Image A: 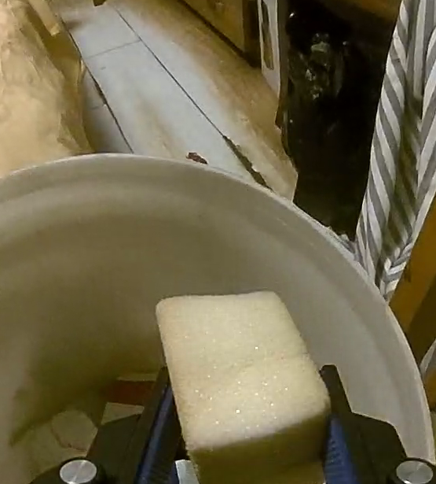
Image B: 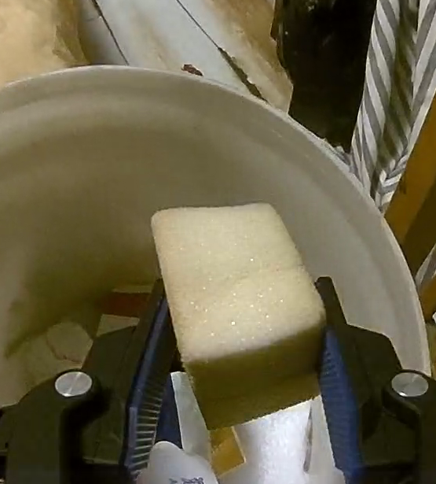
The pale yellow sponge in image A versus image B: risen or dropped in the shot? dropped
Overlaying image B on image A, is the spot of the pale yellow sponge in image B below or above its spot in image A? above
